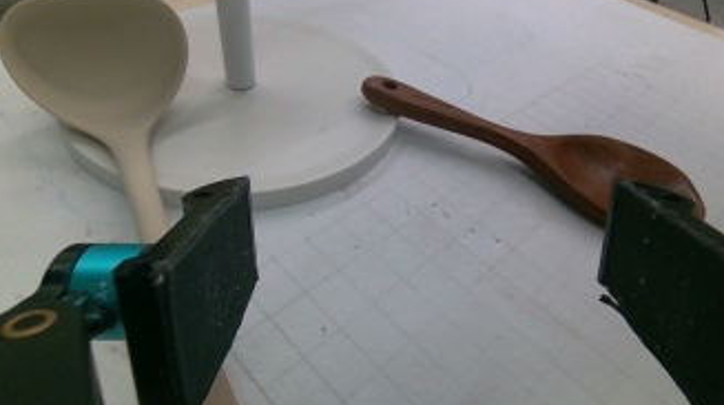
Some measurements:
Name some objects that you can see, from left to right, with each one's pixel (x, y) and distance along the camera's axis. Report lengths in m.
- white round stand: [306, 129]; 0.285 m
- brown wooden spoon: [585, 169]; 0.283 m

